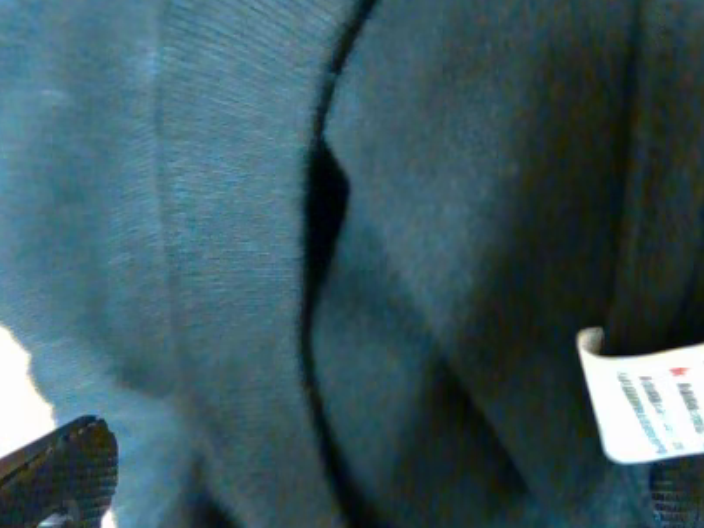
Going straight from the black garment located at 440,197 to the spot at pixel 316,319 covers four centimetres.
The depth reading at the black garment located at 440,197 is nine centimetres.
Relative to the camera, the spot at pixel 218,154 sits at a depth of eleven centimetres.
